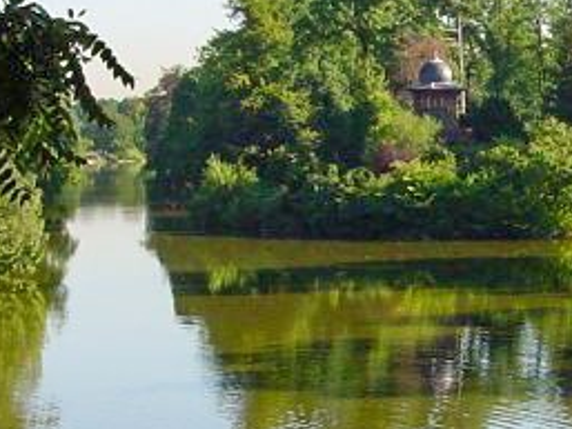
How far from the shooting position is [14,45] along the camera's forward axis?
4.27 meters

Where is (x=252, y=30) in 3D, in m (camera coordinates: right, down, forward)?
(-1.62, -9.11, 68.33)

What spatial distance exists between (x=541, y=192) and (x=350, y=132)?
10.9 metres

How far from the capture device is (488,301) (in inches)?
1444

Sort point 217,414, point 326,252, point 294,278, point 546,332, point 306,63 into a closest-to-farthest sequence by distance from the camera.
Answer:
point 217,414
point 546,332
point 294,278
point 326,252
point 306,63

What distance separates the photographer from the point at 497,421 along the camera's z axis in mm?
21660

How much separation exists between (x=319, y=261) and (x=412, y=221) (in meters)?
8.98

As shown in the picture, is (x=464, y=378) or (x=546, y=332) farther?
(x=546, y=332)

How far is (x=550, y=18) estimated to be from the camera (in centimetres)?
7481

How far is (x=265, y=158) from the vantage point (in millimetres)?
63090

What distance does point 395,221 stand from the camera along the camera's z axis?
187 ft

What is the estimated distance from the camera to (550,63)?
2765 inches

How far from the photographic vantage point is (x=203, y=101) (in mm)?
72301

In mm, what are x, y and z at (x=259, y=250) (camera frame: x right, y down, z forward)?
(-1007, 1373, 53036)

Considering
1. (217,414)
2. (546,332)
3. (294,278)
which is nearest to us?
(217,414)

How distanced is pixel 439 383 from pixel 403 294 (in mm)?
14058

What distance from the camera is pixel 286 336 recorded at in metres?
30.9

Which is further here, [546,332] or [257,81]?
[257,81]

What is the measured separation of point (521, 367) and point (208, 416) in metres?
7.05

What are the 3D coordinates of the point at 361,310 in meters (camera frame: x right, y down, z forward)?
(1.98, 2.49, 35.72)

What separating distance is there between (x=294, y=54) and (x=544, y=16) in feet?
53.6

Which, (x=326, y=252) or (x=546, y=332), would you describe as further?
(x=326, y=252)

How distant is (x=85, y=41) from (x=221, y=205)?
58619 millimetres
